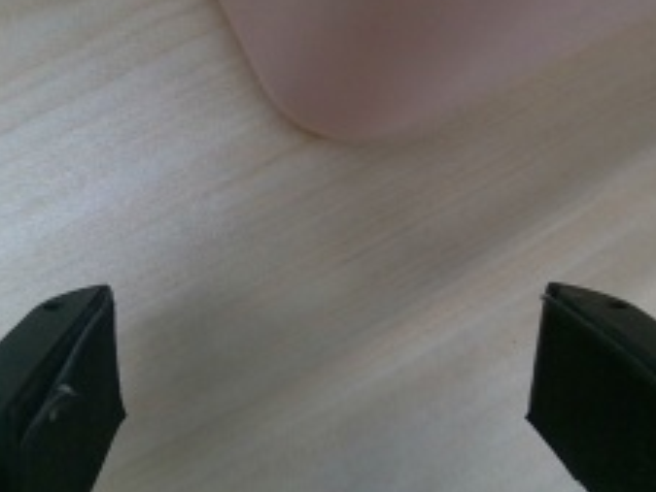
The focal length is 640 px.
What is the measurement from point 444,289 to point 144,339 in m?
0.071

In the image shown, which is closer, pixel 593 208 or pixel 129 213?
pixel 129 213

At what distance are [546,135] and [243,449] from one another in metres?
0.105

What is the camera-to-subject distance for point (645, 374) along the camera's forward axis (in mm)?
79

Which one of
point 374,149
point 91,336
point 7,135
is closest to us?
point 91,336

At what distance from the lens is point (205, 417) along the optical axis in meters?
0.135

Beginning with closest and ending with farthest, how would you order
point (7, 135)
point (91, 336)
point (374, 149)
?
point (91, 336), point (7, 135), point (374, 149)

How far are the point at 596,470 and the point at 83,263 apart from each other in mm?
102

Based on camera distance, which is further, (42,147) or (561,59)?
(561,59)

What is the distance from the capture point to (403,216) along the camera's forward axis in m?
0.152

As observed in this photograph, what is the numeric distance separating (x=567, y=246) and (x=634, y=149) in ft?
0.103

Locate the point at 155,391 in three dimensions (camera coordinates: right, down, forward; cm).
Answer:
(-3.7, 3.2, 13.3)

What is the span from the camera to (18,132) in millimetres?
129

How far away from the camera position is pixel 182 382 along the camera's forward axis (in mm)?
134

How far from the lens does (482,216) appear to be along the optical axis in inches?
6.18

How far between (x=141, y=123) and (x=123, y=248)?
28 mm

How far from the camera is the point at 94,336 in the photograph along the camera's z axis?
0.086 meters

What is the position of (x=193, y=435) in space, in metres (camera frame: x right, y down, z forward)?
(-0.029, 0.041, 0.134)

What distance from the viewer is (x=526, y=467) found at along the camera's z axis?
156 millimetres

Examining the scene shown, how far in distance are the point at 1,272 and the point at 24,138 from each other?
29mm

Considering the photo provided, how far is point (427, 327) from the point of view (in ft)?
0.496

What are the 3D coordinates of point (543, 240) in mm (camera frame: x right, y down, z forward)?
(52, -1, 161)
